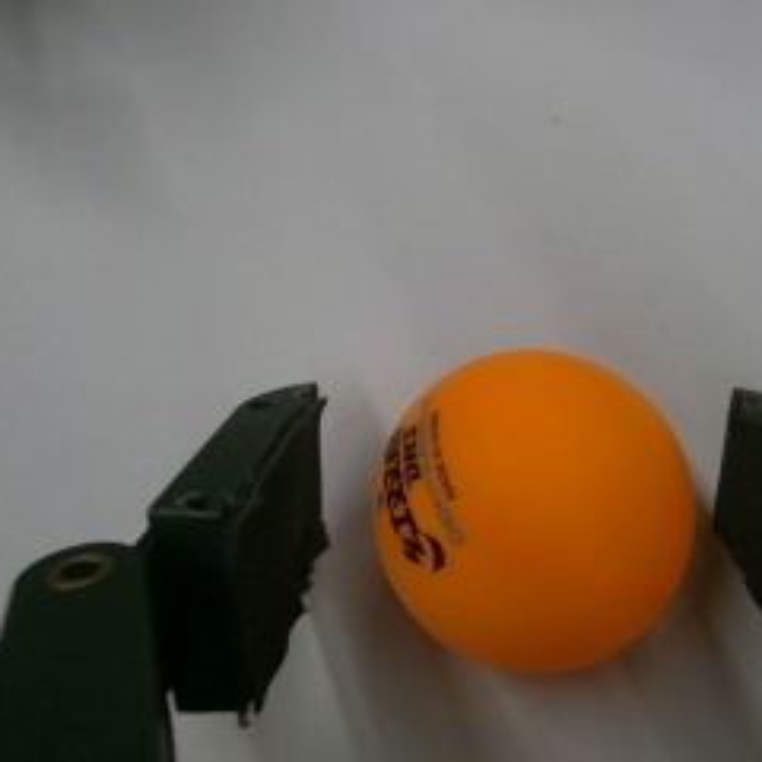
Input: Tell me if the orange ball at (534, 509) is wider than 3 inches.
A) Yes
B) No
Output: B
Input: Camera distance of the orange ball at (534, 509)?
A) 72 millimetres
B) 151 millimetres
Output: A
